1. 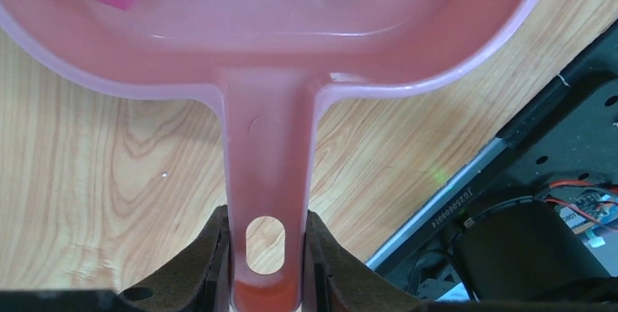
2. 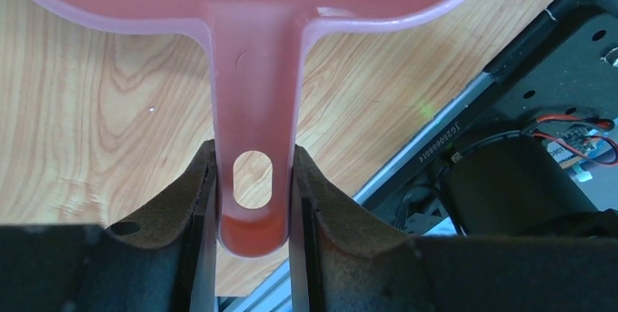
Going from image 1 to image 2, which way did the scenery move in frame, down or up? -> Up.
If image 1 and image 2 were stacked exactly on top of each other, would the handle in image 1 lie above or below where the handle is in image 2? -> Below.
